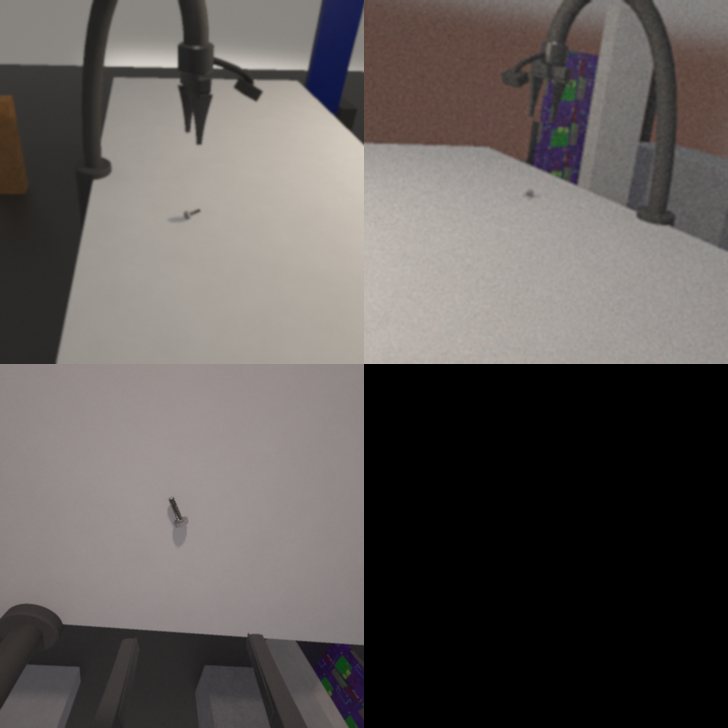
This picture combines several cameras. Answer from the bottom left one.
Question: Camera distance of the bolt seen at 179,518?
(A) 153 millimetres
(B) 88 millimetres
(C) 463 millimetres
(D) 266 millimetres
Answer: D

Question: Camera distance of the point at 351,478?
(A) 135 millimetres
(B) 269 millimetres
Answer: B

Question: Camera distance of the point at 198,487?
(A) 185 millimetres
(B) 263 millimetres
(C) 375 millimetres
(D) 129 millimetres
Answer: B

